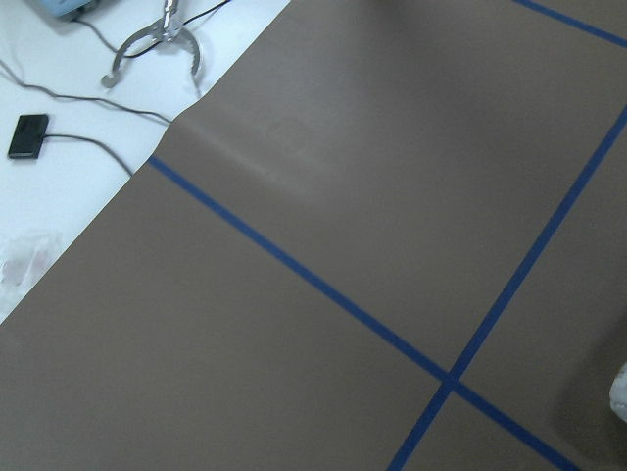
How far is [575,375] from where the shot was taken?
392 millimetres

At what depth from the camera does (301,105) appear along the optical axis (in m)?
0.518

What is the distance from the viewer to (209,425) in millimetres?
419

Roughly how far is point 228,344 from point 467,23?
0.445 m

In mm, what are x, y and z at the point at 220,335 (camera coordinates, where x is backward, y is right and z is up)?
(-445, -90, -95)

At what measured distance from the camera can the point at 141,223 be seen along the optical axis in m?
0.496

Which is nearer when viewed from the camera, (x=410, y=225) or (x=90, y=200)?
(x=410, y=225)

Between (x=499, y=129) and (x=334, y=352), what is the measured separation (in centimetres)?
28.6

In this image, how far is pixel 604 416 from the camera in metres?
0.379

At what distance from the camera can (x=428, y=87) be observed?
1.650 feet

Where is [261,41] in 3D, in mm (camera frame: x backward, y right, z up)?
(-555, -64, 239)

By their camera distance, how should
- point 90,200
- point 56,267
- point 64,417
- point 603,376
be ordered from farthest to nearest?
point 90,200 > point 56,267 > point 64,417 > point 603,376

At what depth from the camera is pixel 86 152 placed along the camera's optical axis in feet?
2.067

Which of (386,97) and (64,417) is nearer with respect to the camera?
(64,417)

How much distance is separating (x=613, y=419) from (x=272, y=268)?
1.072 ft

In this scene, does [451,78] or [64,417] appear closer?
[64,417]

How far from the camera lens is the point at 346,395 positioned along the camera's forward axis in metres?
0.411

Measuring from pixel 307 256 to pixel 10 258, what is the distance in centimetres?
41.7

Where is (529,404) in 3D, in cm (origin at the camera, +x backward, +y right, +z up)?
(-39.0, 18.6, -14.4)

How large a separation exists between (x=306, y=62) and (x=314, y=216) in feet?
0.641

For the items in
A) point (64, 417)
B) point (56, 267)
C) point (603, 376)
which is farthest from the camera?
point (56, 267)

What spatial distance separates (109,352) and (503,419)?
0.374 m

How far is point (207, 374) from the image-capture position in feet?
1.425
